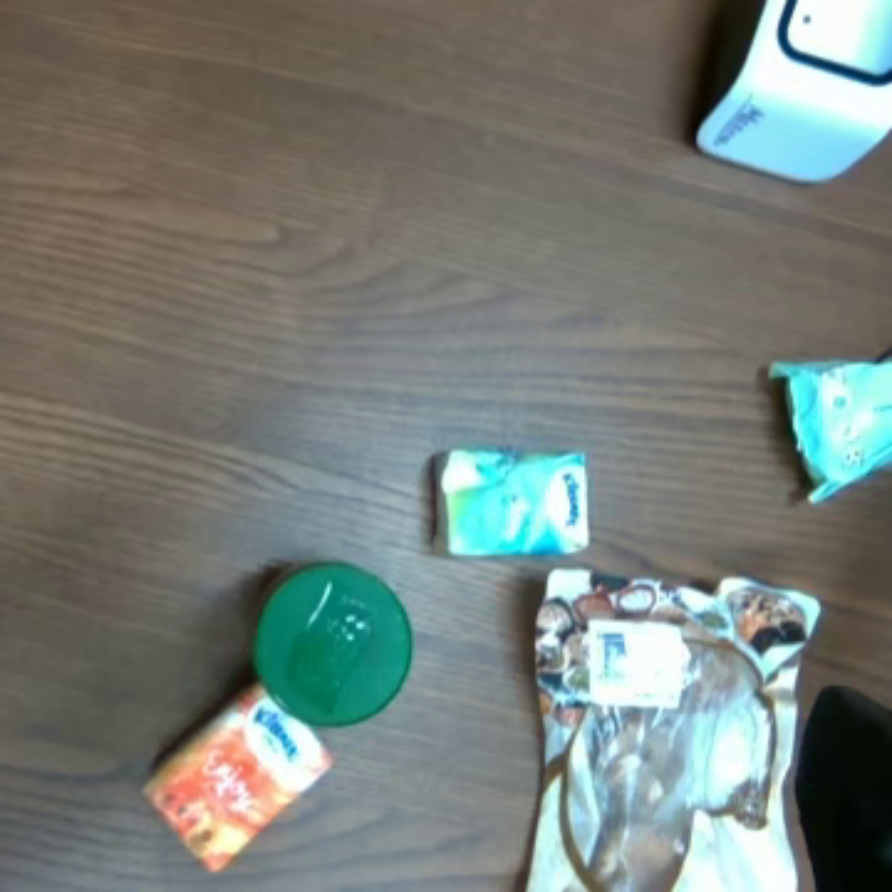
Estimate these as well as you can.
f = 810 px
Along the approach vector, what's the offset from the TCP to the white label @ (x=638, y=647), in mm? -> Approximately 241 millimetres.
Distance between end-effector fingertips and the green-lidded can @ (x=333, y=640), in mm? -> roughly 232 millimetres
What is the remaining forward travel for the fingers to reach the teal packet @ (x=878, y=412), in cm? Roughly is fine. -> Around 32 centimetres forward.
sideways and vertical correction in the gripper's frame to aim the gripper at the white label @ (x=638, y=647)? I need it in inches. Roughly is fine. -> Aligning the claw with the white label @ (x=638, y=647) in gripper coordinates takes 6 inches right and 7 inches down.
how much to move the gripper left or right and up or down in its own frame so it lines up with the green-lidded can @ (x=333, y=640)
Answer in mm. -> It's 2 millimetres left and 139 millimetres down in the gripper's frame.
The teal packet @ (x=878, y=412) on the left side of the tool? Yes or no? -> no
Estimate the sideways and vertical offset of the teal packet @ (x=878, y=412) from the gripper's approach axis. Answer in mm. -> In gripper coordinates, pointing the fingers straight at the teal packet @ (x=878, y=412) calls for a shift of 285 millimetres right and 97 millimetres down.
